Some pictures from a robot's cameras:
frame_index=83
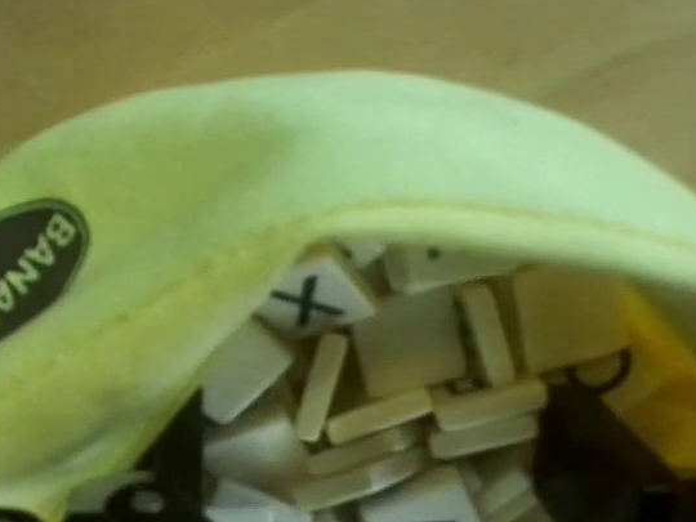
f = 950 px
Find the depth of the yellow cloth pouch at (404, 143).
Approximately 130 mm.
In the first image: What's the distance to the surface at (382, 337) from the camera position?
Approximately 167 mm.
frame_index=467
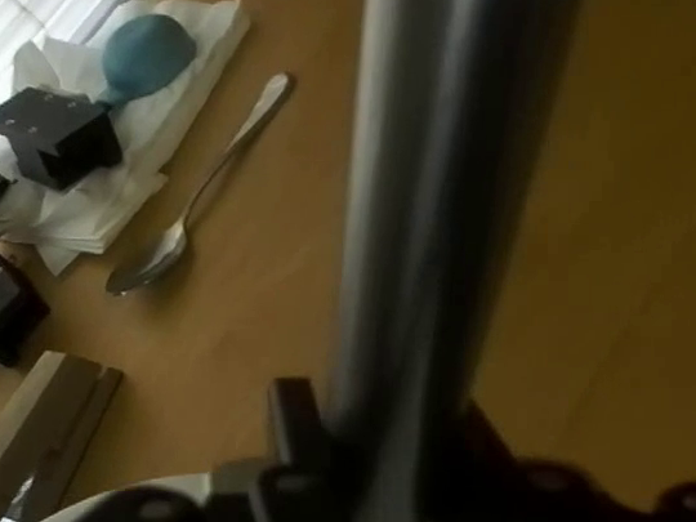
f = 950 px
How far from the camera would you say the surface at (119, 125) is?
Approximately 686 mm.
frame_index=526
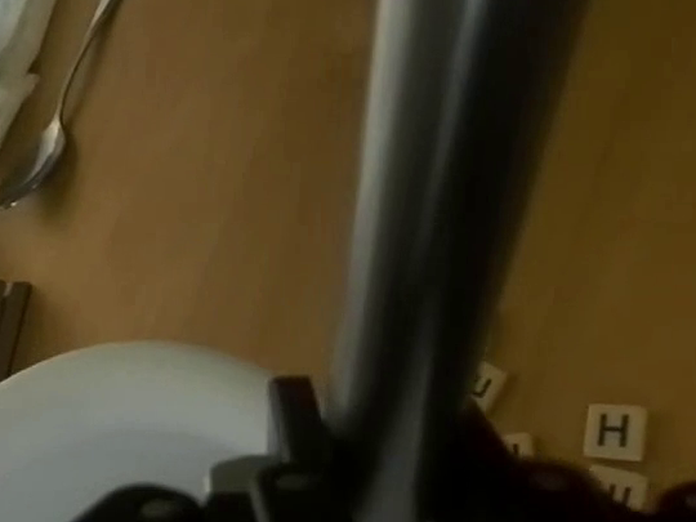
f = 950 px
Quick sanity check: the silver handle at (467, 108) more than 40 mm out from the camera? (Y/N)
Y.
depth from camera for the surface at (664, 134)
Approximately 373 mm.
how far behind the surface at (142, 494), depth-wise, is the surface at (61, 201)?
Approximately 446 mm.
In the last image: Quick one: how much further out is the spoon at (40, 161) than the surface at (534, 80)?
Approximately 474 mm.
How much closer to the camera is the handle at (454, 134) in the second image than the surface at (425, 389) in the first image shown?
69 mm.
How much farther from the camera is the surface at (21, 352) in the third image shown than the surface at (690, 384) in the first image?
366 mm.
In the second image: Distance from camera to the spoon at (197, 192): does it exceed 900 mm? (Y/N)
N.
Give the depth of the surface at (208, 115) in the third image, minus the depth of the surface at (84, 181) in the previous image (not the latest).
-139 mm.
